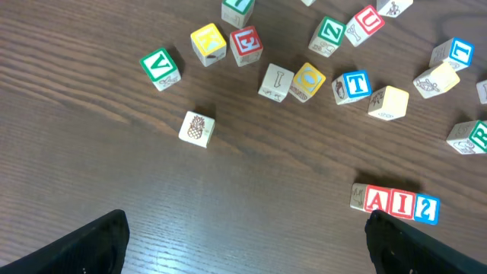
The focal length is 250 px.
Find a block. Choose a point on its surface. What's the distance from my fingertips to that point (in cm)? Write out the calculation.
Where the fingertips would meet: pixel (242, 224), depth ≈ 9.5 cm
Block: pixel (157, 64), depth ≈ 26.1 cm
Forward = object depth − fingertip depth = 26.1 − 9.5 = 16.6 cm
Right of the fingertips ≈ -9.2 cm
Down from the fingertips ≈ -11.1 cm
Straight-line distance = √(forward² + right² + down²) = √(16.6² + (-9.2)² + (-11.1)²) = 22.0 cm
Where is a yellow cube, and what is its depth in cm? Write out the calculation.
Location: (388, 106)
Edge pixels: (385, 120), (391, 87)
Size in the image = √((391 − 385)² + (120 − 87)²) = 34 px
Physical size ≈ 4.2 cm
Distance from the camera = focal length × physical size ÷ size in the image = 250 × 4.2 ÷ 34 = 30.9 cm
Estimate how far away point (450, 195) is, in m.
0.314
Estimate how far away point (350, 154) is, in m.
0.305
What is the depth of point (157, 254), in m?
0.267
